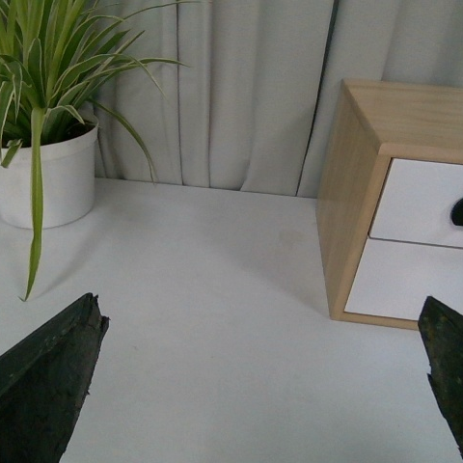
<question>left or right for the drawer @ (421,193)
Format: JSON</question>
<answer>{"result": "right"}</answer>
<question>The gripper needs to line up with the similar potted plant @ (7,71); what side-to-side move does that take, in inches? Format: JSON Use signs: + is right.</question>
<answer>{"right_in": -8.4}</answer>
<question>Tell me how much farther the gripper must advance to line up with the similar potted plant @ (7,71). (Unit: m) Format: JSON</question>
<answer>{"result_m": 0.318}</answer>
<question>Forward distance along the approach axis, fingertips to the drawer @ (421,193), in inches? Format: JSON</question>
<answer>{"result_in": 9.0}</answer>
